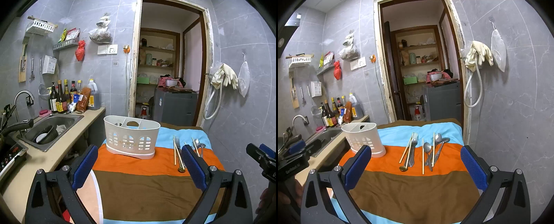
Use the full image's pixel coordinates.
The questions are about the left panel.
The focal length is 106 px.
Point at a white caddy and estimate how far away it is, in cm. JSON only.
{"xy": [132, 136], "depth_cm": 32.3}
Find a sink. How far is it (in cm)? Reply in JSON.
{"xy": [63, 118], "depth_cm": 66.0}
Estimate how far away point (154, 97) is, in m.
1.641
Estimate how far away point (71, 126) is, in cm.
52.7
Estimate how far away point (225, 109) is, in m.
0.714
